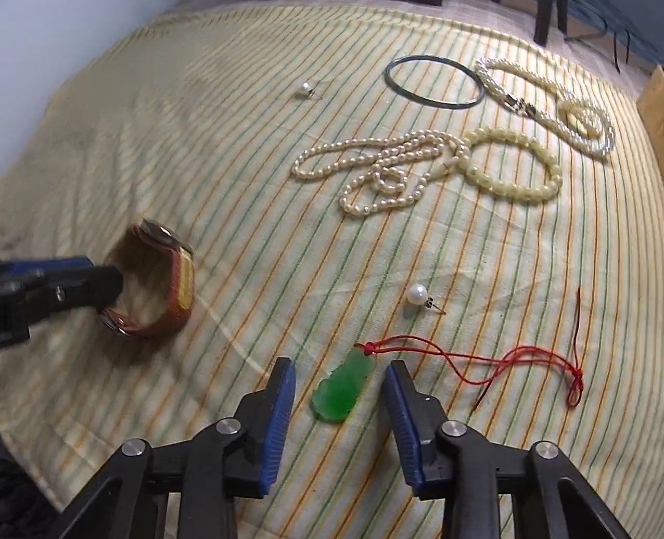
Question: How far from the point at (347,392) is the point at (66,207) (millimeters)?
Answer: 238 mm

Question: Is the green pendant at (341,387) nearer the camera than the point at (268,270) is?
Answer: yes

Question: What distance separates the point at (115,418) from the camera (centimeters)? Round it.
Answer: 12 cm

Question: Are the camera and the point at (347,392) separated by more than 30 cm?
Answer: no

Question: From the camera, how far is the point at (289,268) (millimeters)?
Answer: 143 mm

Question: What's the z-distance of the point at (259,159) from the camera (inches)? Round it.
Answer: 7 in

